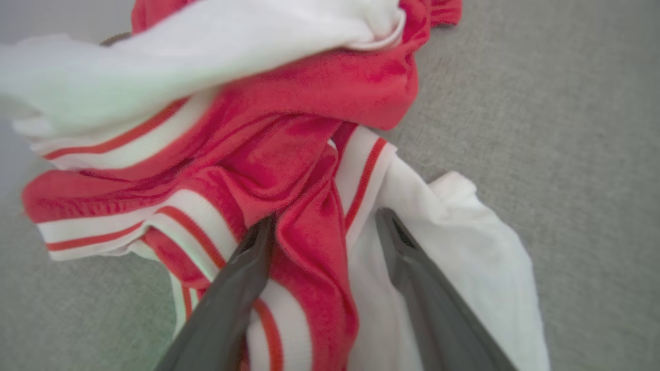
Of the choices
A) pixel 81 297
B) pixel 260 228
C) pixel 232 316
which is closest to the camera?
pixel 232 316

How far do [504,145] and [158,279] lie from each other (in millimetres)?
163

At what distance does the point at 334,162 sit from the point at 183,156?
55 millimetres

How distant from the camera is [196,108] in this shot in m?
0.085

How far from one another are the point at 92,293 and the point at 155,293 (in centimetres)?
3.3

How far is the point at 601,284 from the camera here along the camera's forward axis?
0.093 meters

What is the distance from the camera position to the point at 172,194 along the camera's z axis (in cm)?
8.8

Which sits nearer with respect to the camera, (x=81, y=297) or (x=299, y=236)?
(x=299, y=236)

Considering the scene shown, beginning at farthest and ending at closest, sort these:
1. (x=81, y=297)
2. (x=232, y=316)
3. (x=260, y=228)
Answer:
1. (x=81, y=297)
2. (x=260, y=228)
3. (x=232, y=316)

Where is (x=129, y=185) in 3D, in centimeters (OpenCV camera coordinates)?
(-7.6, 0.2, 9.5)

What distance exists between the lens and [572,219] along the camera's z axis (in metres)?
0.101

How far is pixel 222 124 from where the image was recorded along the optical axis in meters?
0.091

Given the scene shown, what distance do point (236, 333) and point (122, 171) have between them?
0.231 feet

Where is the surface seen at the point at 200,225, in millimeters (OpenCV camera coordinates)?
(-42, 15, 84)

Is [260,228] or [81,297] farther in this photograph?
[81,297]

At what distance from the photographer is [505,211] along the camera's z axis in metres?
0.104

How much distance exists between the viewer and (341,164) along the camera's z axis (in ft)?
0.327

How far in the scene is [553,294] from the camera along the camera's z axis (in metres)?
0.094

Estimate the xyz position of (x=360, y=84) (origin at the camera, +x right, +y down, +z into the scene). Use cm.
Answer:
(1.1, -3.4, 9.0)

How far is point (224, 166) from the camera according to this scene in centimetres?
9.3

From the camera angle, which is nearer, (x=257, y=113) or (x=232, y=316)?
(x=232, y=316)
